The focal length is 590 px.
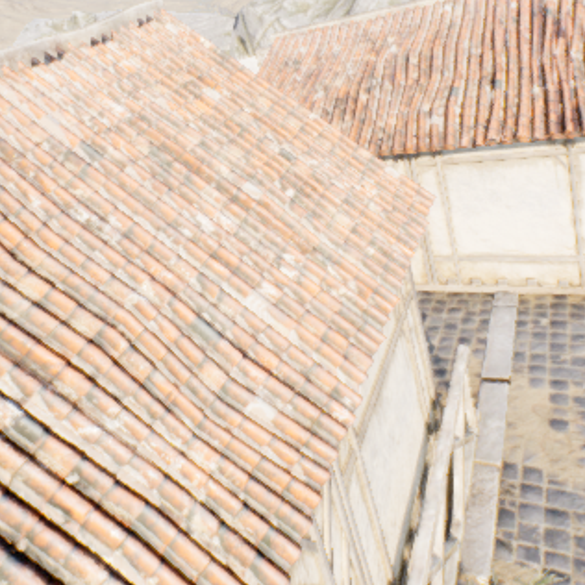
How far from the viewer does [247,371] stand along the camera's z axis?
174 inches

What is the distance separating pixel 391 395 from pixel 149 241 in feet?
9.33

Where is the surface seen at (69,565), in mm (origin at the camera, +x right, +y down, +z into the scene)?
(-1151, 1345, 3223)

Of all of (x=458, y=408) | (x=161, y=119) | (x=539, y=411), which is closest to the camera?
(x=161, y=119)

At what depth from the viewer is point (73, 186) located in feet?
15.2

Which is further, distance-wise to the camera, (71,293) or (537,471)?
(537,471)

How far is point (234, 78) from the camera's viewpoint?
6825mm

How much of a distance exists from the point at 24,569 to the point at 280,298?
2636 millimetres

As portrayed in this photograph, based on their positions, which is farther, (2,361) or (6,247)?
(6,247)

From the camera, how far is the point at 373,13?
37.0 ft

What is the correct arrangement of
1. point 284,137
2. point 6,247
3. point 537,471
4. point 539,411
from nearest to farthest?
point 6,247
point 284,137
point 537,471
point 539,411

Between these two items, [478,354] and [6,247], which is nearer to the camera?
[6,247]

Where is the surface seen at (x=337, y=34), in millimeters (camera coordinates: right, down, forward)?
(934, -5241, 11425)

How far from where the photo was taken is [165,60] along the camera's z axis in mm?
6347

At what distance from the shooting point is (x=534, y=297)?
1032 cm

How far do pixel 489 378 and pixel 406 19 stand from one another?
21.4ft

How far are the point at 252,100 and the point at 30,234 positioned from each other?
137 inches

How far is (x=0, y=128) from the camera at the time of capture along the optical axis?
4.57 meters

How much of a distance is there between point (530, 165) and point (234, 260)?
599cm

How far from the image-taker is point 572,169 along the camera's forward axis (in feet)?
29.3

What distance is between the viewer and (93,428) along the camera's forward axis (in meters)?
3.59

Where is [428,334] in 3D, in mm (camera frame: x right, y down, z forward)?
(2100, 548, 10112)

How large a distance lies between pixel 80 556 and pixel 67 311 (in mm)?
1457
